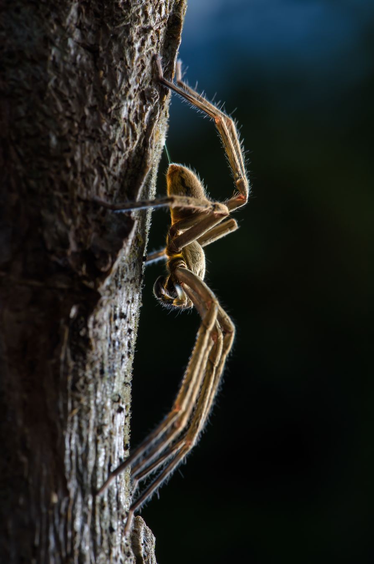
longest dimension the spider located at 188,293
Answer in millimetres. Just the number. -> 72
